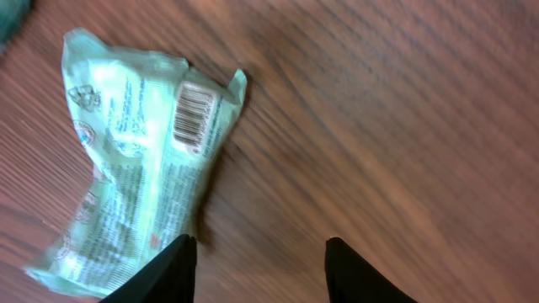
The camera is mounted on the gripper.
Please find the distance between the white barcode label and the gripper's fingertips.
Options: 0.04 metres | 0.25 metres | 0.07 metres | 0.13 metres
0.07 metres
how far to the pale green printed packet from gripper tips in each direction
Options: left: 0.05 metres / down: 0.04 metres / forward: 0.04 metres | right: 0.05 metres / down: 0.04 metres / forward: 0.04 metres | left: 0.05 metres / up: 0.04 metres / forward: 0.04 metres | right: 0.05 metres / up: 0.04 metres / forward: 0.04 metres
left: 0.05 metres / up: 0.04 metres / forward: 0.04 metres
